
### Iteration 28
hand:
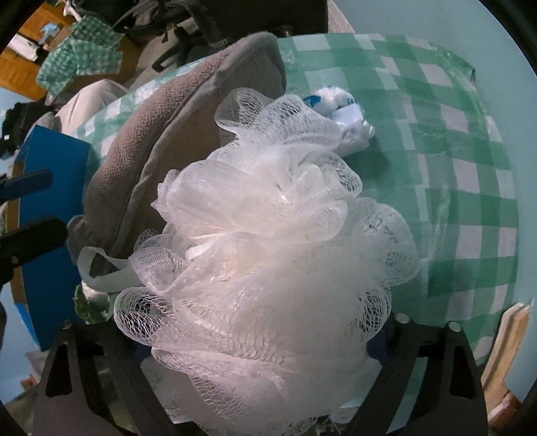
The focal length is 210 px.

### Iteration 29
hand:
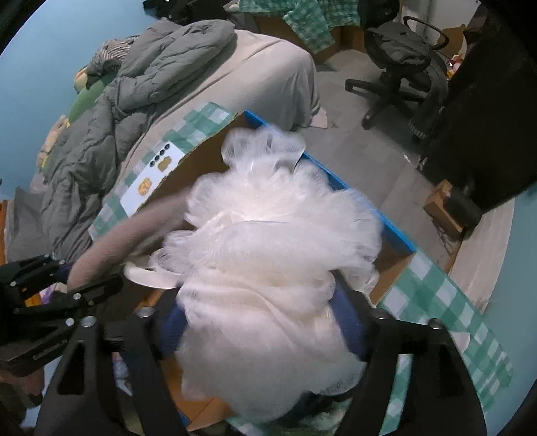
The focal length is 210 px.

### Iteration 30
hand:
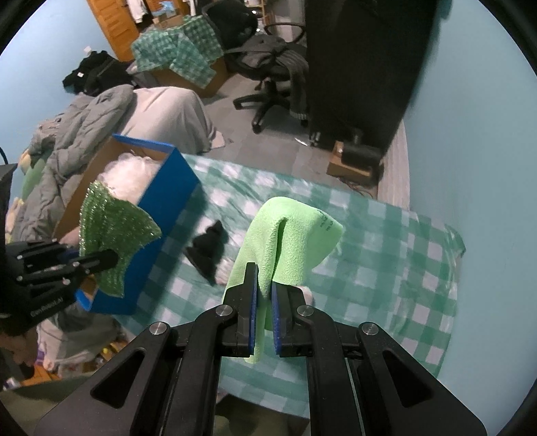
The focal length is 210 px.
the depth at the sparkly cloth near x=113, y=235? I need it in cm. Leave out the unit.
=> 15.2
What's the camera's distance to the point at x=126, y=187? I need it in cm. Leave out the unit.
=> 27.4
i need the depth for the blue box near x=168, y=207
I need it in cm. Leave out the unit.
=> 33.3
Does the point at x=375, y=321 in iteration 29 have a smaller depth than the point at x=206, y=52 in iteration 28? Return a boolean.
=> True
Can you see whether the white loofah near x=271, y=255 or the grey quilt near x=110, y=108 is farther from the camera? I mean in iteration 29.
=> grey quilt
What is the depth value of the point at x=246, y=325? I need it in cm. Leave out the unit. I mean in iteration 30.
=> 7.2
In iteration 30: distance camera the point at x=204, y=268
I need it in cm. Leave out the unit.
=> 30.0
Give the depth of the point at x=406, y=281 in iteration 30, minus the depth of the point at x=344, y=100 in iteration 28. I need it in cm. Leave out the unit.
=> 16.8
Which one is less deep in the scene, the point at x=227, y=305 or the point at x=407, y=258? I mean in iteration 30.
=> point at x=227, y=305
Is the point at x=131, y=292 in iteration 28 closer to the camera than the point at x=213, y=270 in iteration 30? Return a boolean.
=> True
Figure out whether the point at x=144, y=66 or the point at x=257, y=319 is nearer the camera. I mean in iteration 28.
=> point at x=257, y=319
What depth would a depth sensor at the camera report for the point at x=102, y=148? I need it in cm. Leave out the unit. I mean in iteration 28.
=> 21.6
